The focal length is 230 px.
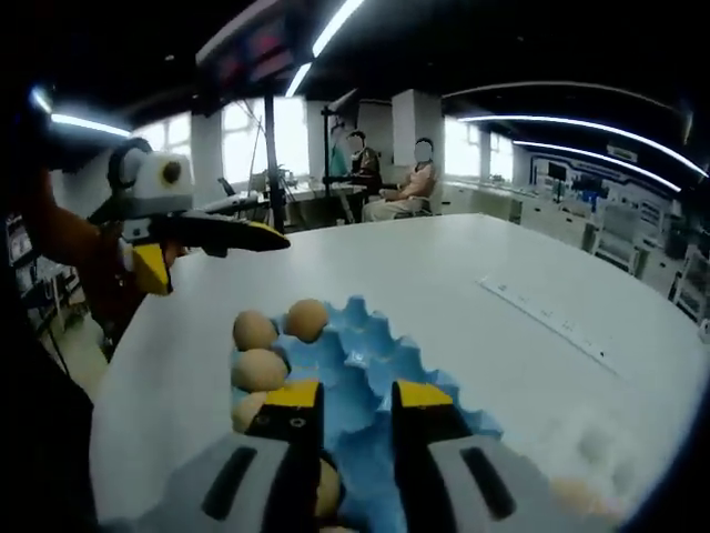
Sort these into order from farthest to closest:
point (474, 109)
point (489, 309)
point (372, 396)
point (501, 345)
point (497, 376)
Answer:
point (474, 109), point (489, 309), point (501, 345), point (497, 376), point (372, 396)

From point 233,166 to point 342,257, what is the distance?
4.170 metres

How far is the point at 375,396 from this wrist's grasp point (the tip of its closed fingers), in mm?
29

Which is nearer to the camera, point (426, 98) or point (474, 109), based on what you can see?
point (426, 98)

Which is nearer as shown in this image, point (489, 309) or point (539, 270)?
point (489, 309)

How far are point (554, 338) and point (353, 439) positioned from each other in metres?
0.263

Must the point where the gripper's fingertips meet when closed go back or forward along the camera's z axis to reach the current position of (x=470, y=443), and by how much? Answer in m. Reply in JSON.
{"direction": "back", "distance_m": 0.076}

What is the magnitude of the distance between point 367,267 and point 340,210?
1812 millimetres

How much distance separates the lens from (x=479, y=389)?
166mm

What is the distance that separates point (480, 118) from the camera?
3.974 metres

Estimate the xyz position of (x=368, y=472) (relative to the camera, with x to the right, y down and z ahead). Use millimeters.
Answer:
(6, 111, 95)

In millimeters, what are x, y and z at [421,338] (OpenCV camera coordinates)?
(67, 68, 236)

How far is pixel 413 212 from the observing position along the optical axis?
81.57 inches

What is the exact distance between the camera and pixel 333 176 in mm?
1707

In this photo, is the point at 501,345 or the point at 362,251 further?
the point at 362,251

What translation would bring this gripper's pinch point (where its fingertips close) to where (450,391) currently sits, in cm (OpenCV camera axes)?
(5.3, 2.6, 1.1)

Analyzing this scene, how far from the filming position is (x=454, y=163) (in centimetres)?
469.4

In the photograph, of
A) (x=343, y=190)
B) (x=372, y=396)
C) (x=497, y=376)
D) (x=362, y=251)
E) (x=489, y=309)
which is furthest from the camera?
(x=343, y=190)

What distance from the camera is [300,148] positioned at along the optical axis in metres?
3.738

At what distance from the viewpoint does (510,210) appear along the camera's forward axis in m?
2.814

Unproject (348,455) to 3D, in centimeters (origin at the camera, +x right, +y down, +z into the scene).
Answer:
(-0.5, 10.4, 10.4)

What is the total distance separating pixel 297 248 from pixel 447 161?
17.221 ft

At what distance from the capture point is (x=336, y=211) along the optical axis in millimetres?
2114

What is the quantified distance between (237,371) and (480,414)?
0.166 m

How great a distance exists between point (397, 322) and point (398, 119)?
457.0 centimetres

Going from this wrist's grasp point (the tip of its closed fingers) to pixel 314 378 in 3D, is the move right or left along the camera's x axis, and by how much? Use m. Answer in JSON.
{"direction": "left", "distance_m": 0.042}

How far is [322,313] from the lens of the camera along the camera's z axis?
0.208 m
